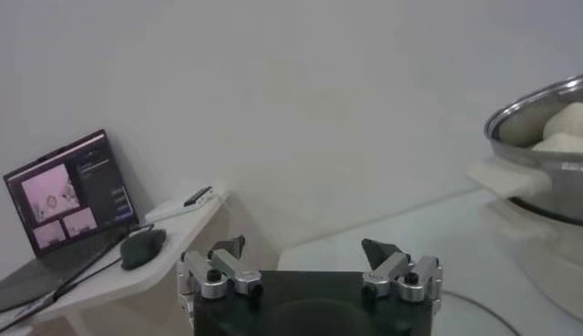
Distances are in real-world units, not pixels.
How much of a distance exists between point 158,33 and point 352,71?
44.1 cm

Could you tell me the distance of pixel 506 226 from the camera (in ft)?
1.120

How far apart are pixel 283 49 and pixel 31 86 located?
65.7cm

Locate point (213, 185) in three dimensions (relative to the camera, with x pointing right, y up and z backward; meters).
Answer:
(-0.199, -0.041, -0.751)

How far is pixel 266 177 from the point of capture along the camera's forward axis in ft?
2.372

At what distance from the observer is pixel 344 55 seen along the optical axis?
2.031 ft

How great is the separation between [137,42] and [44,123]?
0.356 m

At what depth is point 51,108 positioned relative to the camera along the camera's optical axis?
2.504 feet

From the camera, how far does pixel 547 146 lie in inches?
12.93

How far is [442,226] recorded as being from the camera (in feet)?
1.930

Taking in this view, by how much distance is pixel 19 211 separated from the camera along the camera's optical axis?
82.3cm

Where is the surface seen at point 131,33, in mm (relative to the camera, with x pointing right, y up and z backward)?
(-368, 309, -678)

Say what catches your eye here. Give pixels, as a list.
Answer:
- steamer [536,138]

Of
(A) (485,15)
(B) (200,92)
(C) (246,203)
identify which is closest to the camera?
(A) (485,15)

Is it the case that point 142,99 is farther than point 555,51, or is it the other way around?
point 142,99

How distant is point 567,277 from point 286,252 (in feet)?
1.759

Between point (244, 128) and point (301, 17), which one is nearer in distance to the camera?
point (301, 17)

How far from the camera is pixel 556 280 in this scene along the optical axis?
1.119 feet
